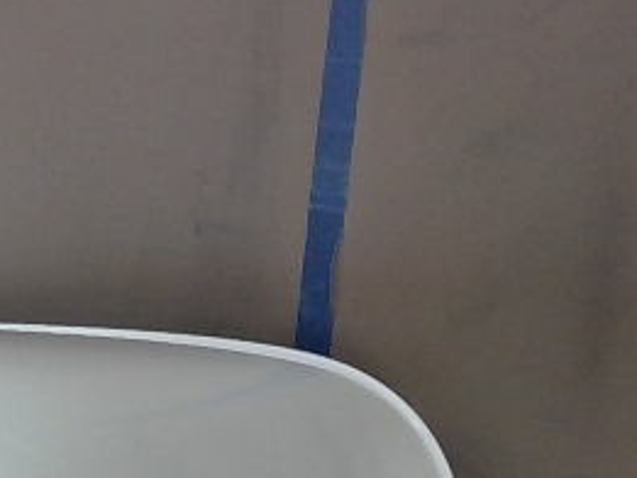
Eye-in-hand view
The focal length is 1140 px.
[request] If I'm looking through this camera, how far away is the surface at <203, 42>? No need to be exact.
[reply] 12 inches or so.
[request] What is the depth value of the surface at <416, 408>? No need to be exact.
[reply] Close to 11 inches.
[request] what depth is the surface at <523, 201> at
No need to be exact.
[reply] It's about 11 inches away.
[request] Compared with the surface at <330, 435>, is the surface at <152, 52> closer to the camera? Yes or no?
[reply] no
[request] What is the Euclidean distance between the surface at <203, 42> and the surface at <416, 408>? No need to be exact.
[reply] They're about 4 inches apart.
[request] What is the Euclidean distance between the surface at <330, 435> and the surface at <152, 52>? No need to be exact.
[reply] About 6 inches.
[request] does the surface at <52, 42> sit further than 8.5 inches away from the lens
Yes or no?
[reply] yes
